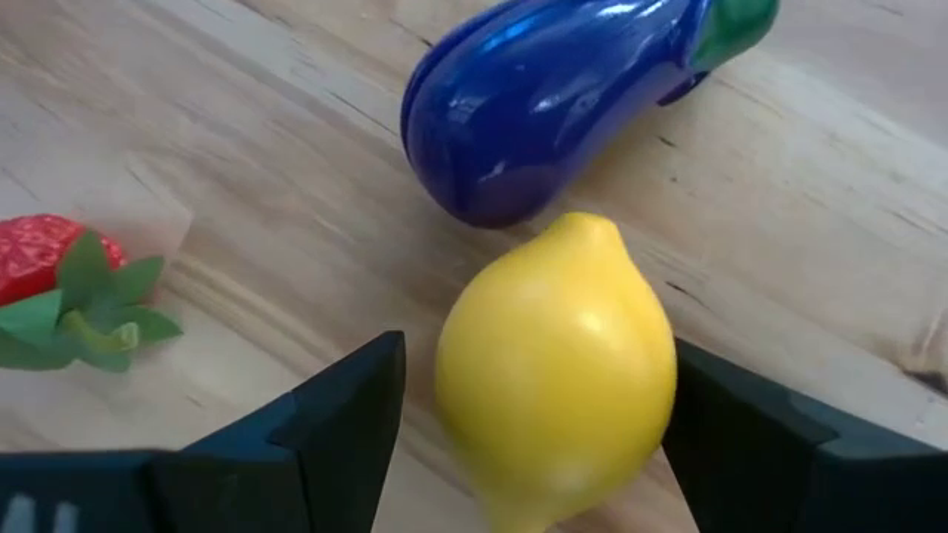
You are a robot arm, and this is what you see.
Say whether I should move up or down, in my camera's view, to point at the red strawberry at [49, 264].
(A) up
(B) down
A
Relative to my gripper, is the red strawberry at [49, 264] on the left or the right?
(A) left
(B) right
A
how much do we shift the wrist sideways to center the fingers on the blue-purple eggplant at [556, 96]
Right: 0.2 cm.
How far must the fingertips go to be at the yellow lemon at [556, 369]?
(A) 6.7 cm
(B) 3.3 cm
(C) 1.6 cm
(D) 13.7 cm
B
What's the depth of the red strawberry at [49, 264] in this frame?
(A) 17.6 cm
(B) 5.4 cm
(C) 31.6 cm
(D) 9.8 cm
D
